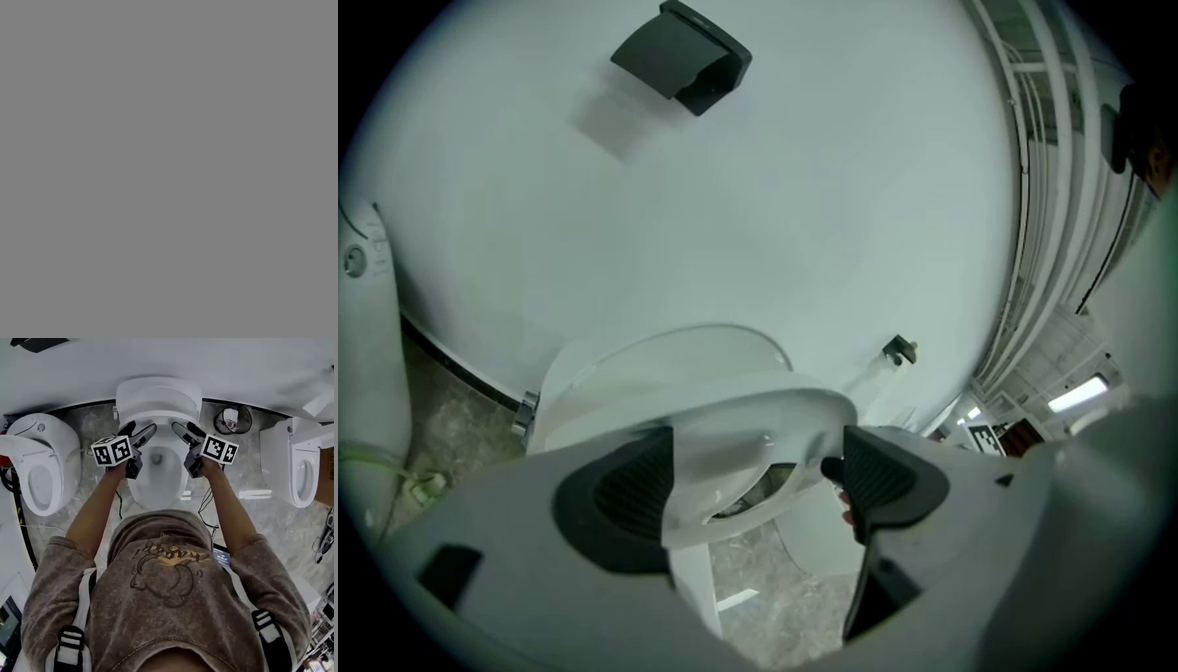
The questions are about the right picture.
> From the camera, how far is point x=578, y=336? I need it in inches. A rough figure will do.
approximately 14 inches
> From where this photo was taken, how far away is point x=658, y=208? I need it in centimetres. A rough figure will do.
approximately 30 centimetres
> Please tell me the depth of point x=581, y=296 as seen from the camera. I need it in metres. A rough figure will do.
approximately 0.33 metres
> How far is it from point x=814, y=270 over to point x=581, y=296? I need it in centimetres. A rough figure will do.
approximately 53 centimetres
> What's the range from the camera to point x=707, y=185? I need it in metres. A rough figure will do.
approximately 0.30 metres
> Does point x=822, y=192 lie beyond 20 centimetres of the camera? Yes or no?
yes
